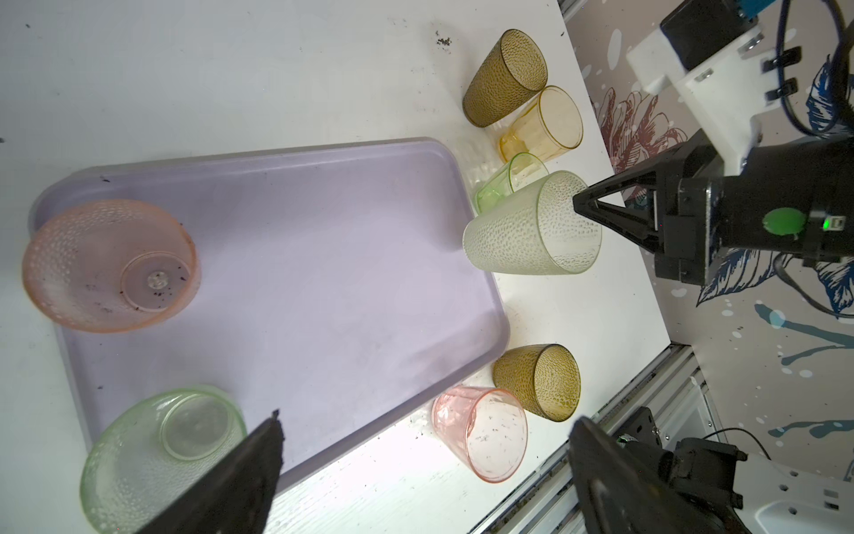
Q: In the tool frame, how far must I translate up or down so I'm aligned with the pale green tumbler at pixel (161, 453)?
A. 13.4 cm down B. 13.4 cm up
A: A
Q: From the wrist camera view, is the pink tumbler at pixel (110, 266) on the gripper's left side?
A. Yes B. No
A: A
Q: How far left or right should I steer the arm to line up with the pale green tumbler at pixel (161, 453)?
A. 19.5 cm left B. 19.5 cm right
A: A
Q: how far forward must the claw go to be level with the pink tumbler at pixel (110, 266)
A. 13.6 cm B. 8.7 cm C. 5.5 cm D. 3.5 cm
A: A
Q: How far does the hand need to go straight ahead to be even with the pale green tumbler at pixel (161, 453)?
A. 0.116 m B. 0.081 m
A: B
